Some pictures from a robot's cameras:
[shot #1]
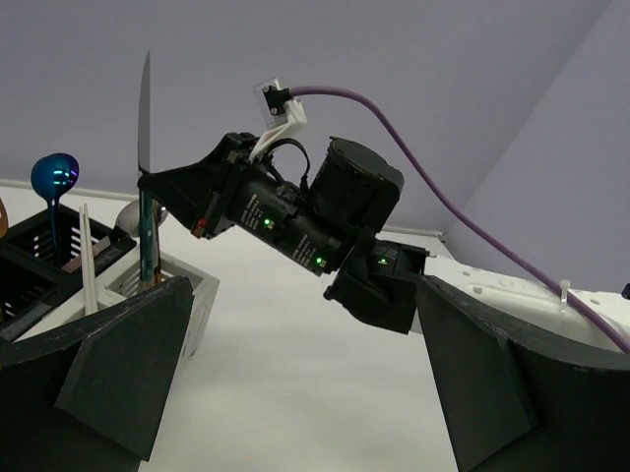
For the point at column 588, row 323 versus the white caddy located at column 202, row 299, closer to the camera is the point at column 588, row 323.
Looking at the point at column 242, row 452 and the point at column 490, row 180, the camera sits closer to the point at column 242, row 452.
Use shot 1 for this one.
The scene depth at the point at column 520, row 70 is 85.4 centimeters.
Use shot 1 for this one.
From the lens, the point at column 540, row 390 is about 6.7 centimeters away.
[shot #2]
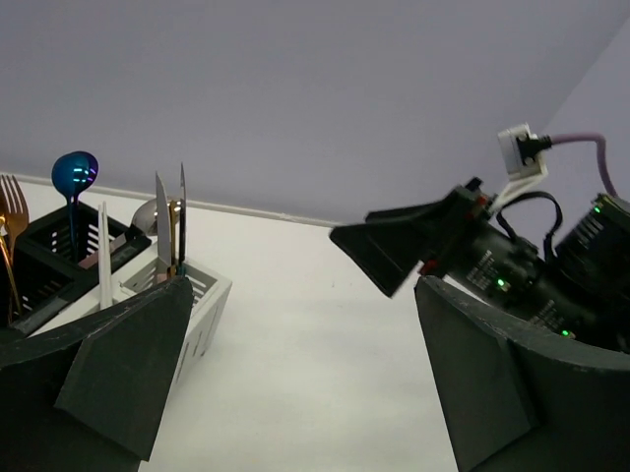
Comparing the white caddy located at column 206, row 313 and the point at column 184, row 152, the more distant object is the point at column 184, row 152.
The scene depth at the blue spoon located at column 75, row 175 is 44.2 centimeters.
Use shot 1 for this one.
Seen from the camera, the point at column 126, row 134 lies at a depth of 67.9 centimeters.
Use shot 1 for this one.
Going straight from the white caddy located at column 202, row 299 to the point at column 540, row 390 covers 40.7 centimeters.
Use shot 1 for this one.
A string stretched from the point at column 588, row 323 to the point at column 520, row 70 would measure 74.5 centimeters.
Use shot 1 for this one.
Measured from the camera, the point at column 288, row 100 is 32.6 centimeters away.
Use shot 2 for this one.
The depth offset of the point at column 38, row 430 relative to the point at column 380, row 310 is -67.4 centimeters.
